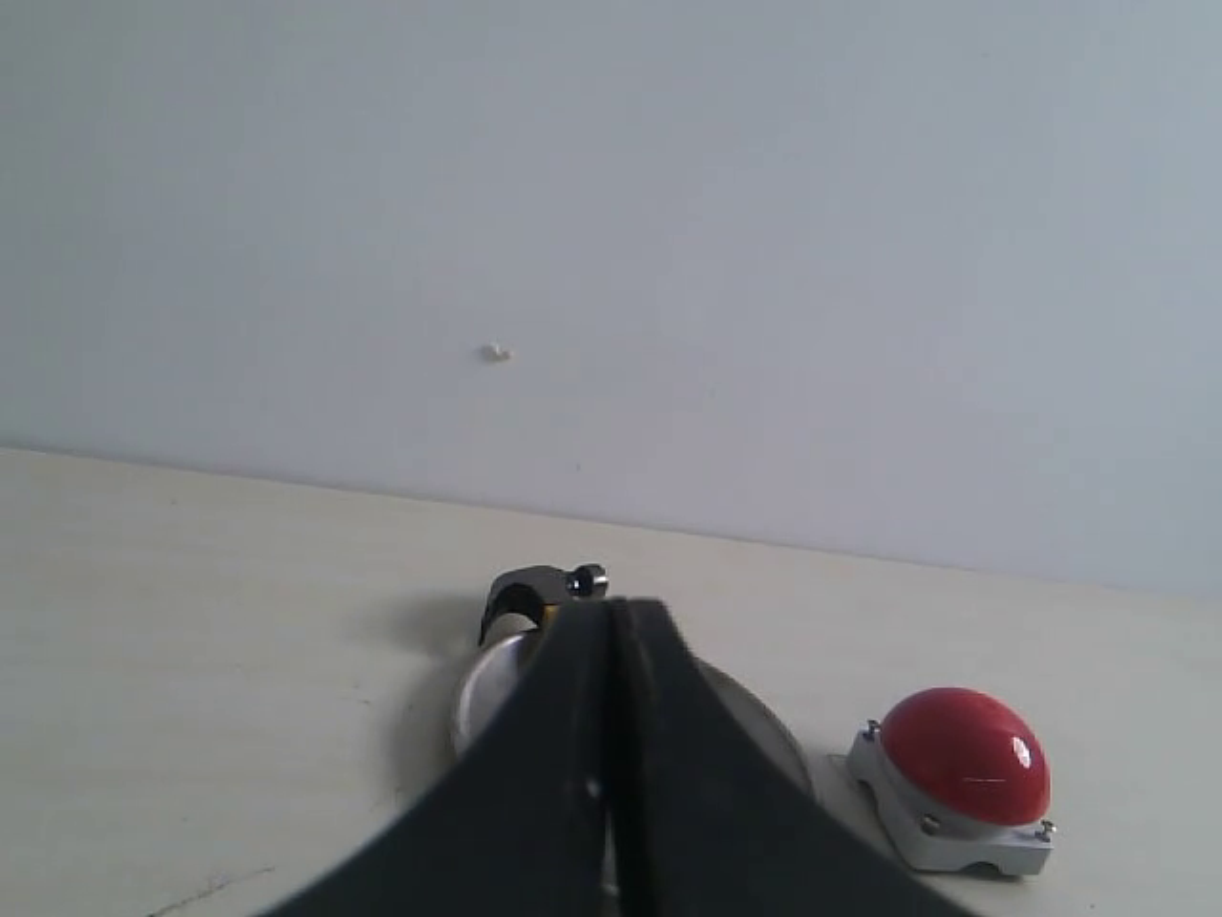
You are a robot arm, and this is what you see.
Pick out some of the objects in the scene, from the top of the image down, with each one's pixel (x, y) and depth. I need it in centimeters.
- metal bowl: [491, 679]; 52.0 cm
- red push button: [969, 751]; 49.6 cm

